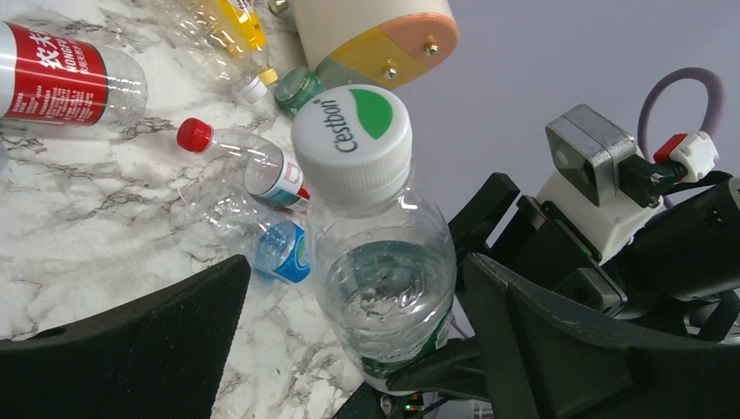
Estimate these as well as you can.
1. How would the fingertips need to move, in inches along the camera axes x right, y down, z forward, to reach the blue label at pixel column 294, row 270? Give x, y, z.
(-3.2, 1.7, 10.7)
